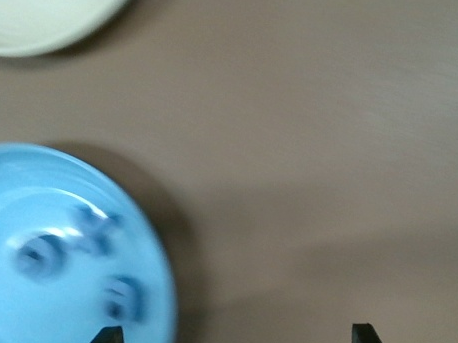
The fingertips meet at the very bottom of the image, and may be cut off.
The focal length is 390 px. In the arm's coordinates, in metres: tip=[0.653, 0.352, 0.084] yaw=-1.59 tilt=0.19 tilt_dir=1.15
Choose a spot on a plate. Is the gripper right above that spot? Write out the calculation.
Plate: at (15, 2)
Where the gripper would land: (269, 278)
Offset right in the image ≈ -0.167 m
Offset up in the image ≈ 0.182 m
Image right, in the arm's axes = (cos(yaw), sin(yaw)) = (cos(-1.59), sin(-1.59)) = (-0.019, -1.000)
Image up, in the arm's axes = (-sin(yaw), cos(yaw)) = (1.000, -0.019)
Move = offset right × image right + offset up × image up = -0.167 × (-0.019, -1.000) + 0.182 × (1.000, -0.019) = (0.185, 0.164) m
New position = tip + move = (0.653, 0.352) + (0.185, 0.164) = (0.838, 0.516) m
Length of the move = √(0.185² + 0.164²) = 0.247 m
Lined up (within 0.02 m)? 0.247 ≥ 0.02, so no
